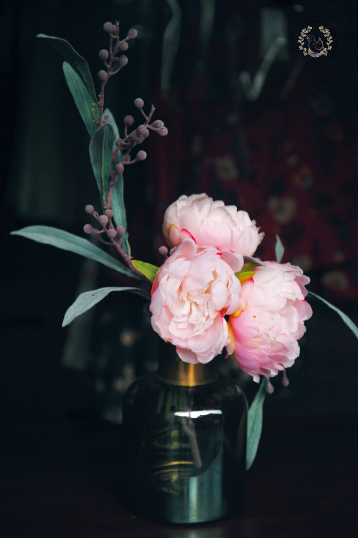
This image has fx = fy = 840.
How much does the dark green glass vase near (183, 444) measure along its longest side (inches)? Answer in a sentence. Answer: It's about 6.2 in long.
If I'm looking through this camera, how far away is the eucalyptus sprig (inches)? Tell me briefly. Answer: Close to 28.6 in.
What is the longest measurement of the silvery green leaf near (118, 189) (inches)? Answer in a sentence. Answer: It measures roughly 5.4 in.
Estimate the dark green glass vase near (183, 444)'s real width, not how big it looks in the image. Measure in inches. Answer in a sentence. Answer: I'd say 4.2 in.
